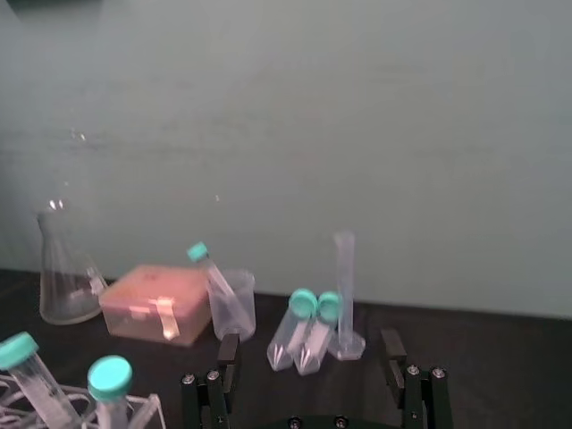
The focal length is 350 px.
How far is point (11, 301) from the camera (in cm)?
51.5
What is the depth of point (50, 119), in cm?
82.2
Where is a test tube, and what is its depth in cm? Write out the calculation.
Position in the image: (110, 375)
Endpoints: (89, 392), (127, 392)
Size in the image = 127 - 89 = 38 px
Actual size ≈ 2.0 cm
Distance from the camera = focal length × actual size / size in the image = 350 × 2.0 / 38 = 18.4 cm
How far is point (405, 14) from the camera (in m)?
0.572
